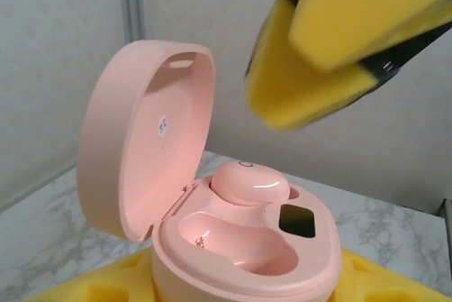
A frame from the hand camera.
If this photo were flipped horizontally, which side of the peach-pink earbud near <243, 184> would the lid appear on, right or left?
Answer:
right
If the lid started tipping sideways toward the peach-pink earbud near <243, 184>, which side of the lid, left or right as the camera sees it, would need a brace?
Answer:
right
